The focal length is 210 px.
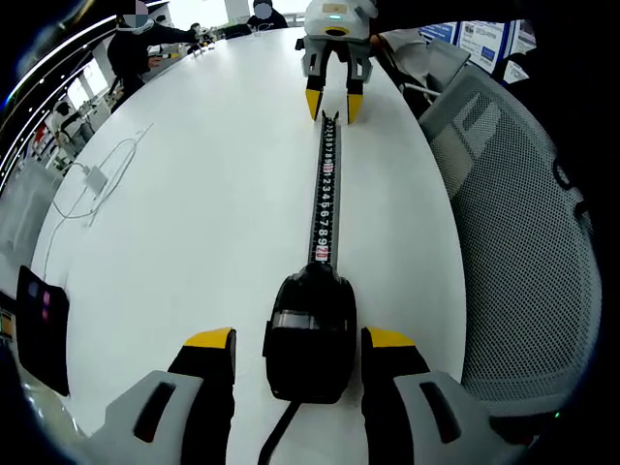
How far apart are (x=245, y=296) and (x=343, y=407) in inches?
5.36

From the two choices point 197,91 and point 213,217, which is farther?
point 197,91

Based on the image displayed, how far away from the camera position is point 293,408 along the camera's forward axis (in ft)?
0.41

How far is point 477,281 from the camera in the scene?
176mm

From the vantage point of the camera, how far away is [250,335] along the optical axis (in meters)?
0.16

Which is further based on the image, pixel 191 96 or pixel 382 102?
pixel 191 96

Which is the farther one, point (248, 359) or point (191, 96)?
point (191, 96)

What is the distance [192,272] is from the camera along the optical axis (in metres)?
0.19

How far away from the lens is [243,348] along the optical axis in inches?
6.16

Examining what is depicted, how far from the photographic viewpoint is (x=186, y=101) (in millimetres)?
384

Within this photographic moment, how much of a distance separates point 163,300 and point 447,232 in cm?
32.7

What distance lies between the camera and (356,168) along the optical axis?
0.781 feet

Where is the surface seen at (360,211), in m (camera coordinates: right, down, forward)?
(0.059, -0.026, 0.211)

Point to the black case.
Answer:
(312, 330)

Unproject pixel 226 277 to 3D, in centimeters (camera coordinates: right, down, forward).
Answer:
(-7.7, 4.0, 18.5)

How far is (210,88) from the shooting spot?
40.1 cm

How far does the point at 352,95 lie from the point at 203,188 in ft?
0.77

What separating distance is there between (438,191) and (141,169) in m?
0.48
